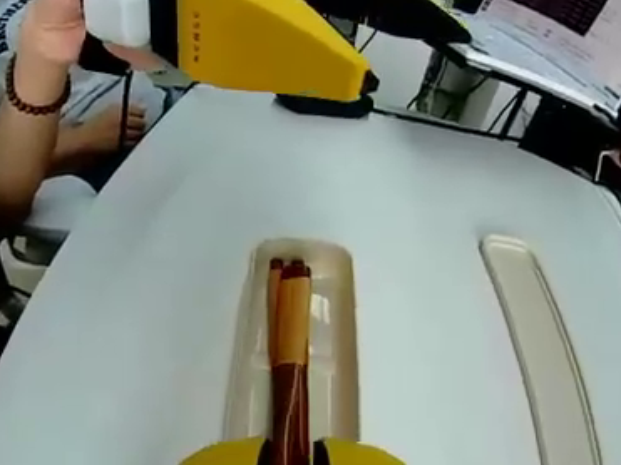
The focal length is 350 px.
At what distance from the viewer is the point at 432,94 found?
2.270 meters

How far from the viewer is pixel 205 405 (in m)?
0.137

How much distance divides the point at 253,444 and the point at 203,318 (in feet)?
0.287

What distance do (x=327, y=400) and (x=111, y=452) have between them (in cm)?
10.2

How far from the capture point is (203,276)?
18.7 centimetres

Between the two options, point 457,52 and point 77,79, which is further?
point 77,79

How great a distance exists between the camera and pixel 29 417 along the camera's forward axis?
111mm

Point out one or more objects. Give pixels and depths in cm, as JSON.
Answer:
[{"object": "open case tray", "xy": [337, 318], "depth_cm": 18.0}, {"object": "brown wooden utensil", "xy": [290, 382], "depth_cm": 13.6}]

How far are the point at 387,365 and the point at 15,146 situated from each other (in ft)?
1.002

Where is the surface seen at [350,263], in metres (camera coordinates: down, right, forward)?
(0.018, 0.024, 0.208)

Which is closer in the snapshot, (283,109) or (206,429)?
(206,429)

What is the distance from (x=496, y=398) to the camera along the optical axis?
15.9cm

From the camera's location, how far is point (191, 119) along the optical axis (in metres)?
0.311

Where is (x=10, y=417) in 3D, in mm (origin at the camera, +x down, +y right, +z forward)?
(84, -147, 107)

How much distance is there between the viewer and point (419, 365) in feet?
0.553

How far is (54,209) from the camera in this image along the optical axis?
0.965ft

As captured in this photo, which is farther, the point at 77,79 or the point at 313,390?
the point at 77,79

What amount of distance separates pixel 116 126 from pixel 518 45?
586 millimetres
